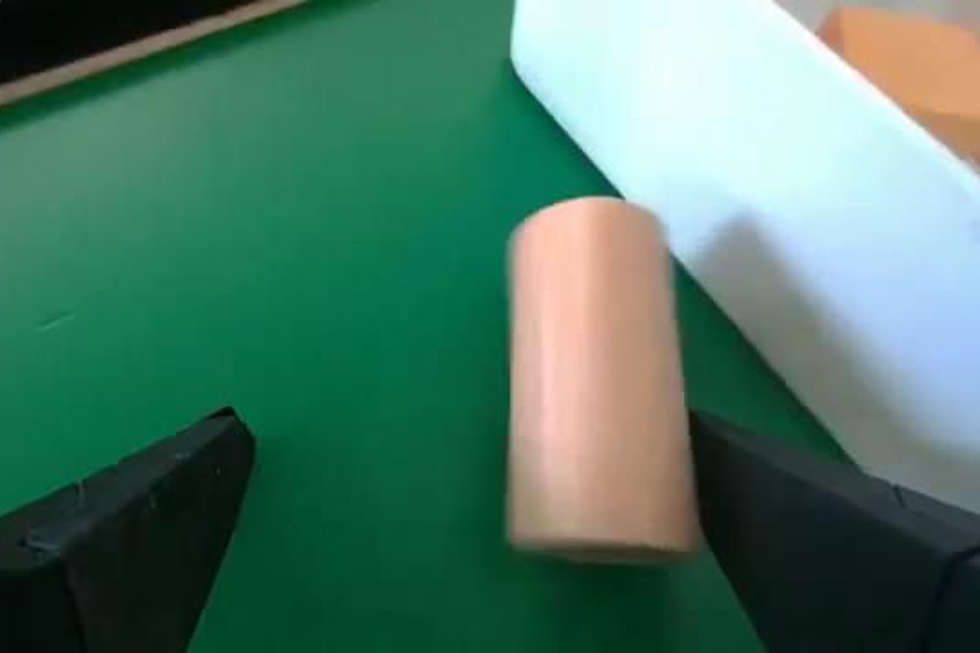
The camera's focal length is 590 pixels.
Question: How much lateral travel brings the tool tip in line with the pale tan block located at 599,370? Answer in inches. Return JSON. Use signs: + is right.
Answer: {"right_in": 0.7}

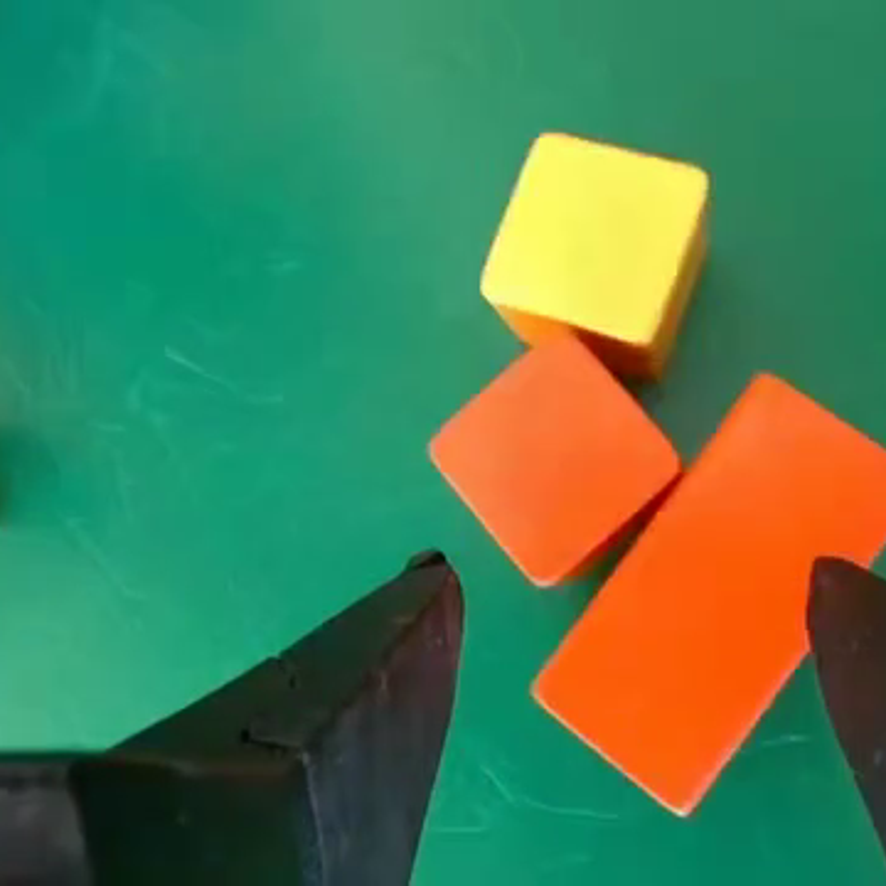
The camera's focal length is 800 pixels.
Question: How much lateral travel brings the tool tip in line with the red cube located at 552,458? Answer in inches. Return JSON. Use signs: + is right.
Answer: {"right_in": -0.5}

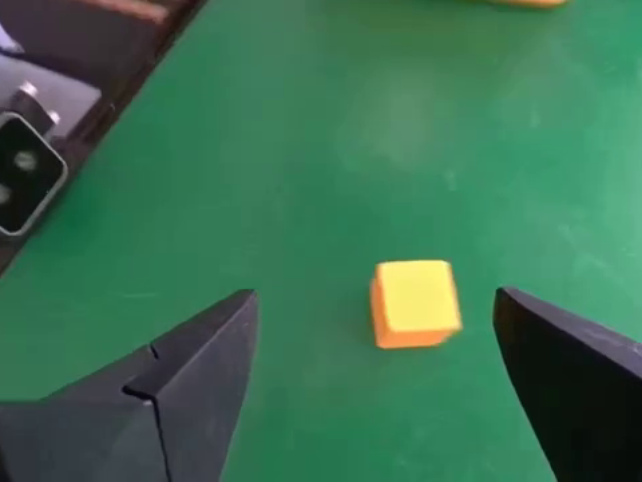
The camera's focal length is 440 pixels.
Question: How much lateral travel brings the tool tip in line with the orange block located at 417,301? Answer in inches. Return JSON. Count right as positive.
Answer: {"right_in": 0.7}

